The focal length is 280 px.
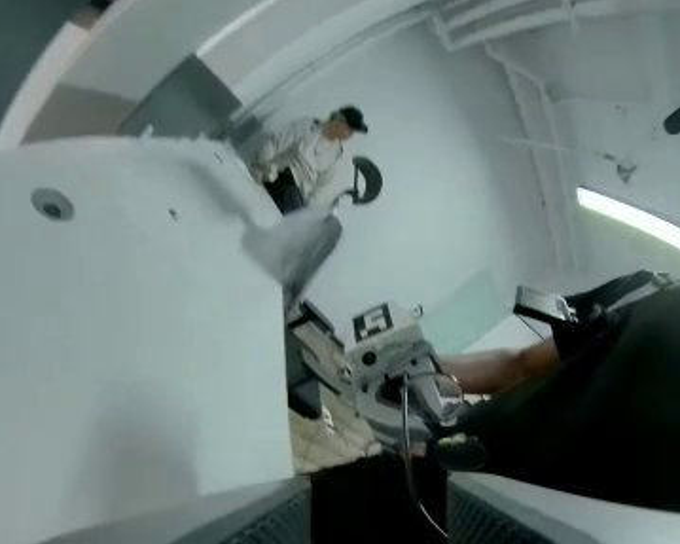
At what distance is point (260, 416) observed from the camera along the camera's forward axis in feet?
1.339

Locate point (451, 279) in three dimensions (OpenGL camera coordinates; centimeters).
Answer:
(113.1, -4.8, -280.4)

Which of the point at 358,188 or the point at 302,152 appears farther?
the point at 302,152

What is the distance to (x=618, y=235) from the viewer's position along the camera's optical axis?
1922 mm

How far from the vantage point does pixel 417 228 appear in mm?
2558

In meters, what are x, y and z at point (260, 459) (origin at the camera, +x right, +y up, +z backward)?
(-0.117, -0.247, -0.333)

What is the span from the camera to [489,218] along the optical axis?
261.9cm

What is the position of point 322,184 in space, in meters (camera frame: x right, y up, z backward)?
(-0.133, 0.658, -2.216)

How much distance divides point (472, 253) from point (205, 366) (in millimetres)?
2806

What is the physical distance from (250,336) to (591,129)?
269.3 cm

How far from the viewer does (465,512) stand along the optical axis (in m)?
0.073

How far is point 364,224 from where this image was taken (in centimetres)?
246.6

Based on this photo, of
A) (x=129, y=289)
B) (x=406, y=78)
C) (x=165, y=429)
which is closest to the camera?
(x=165, y=429)

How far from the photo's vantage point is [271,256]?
3.621ft

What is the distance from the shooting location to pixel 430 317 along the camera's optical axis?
110.93 inches

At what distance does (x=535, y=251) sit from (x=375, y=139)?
212.4 centimetres

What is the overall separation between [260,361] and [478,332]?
301.3cm

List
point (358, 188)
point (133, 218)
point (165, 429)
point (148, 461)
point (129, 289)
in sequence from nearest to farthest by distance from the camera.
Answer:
point (148, 461), point (165, 429), point (129, 289), point (133, 218), point (358, 188)

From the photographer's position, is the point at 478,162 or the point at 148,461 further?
the point at 478,162

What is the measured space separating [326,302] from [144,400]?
7.930ft

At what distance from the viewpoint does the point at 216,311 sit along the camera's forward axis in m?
0.531

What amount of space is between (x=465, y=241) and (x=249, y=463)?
9.050ft

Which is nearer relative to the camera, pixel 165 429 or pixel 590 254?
pixel 165 429
